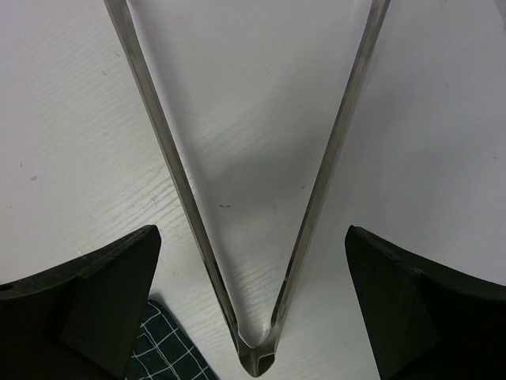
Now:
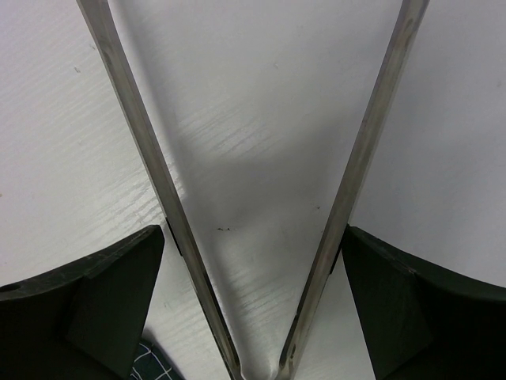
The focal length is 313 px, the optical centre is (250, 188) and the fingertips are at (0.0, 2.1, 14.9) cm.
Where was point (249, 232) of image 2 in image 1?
[246, 210]
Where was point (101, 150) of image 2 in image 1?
[122, 139]
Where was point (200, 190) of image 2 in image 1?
[206, 174]
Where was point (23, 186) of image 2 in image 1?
[55, 170]
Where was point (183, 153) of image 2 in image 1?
[191, 142]
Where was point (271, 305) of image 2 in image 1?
[264, 271]
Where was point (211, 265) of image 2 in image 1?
[214, 236]
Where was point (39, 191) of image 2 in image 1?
[68, 174]
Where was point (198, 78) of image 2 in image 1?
[203, 80]
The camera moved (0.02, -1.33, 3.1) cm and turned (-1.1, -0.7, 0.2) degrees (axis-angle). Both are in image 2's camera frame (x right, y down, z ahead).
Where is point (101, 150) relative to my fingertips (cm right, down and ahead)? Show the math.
Match in image 1: (122, 139)
Lens distortion: small
With the camera's turn undone = (122, 139) rotated by (1.1, 0.7, -0.2) degrees = (126, 134)
Parallax in x = 126 - 101 = 25 px
Pixels from centre = 126 - 250 = -124 px
Depth = (focal length * move right - pixels from centre * move ahead) / parallax = (313 * 0.02 - (-124) * 3.1) / 25 = (6.26 - (-384.4)) / 25 = 390.66 / 25 = 15.6 cm
Right of the camera = (x - centre x) * depth / focal length = (101 - 250) * 15.6 / 313 = -7.4 cm
Down from the camera = (y - centre y) * depth / focal length = (150 - 188) * 15.6 / 313 = -1.9 cm
From the fingertips = (right, down, depth) - fingertips = (-7.4, -1.9, 15.6) - (0.0, 2.1, 14.9) = (-7.4, -4.0, 0.7) cm
Would closing now pinch that exact spot? no
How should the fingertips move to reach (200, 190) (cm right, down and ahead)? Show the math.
Match in image 1: (206, 174)
Lens distortion: small
With the camera's turn undone = (206, 174) rotated by (1.1, 0.7, -0.2) degrees = (210, 168)
Parallax in y = 168 - 190 = -22 px
Pixels from centre = 168 - 188 = -20 px
Depth = (focal length * move down - pixels from centre * move ahead) / parallax = (313 * (-1.33) - (-20) * 3.1) / (-22) = (-416.29 - (-62)) / (-22) = -354.29 / (-22) = 16.1 cm
Right of the camera = (x - centre x) * depth / focal length = (200 - 250) * 16.1 / 313 = -2.6 cm
Down from the camera = (y - centre y) * depth / focal length = (190 - 188) * 16.1 / 313 = 0.1 cm
From the fingertips = (right, down, depth) - fingertips = (-2.6, 0.1, 16.1) - (0.0, 2.1, 14.9) = (-2.6, -2.0, 1.2) cm
Would closing now pinch that exact spot? no
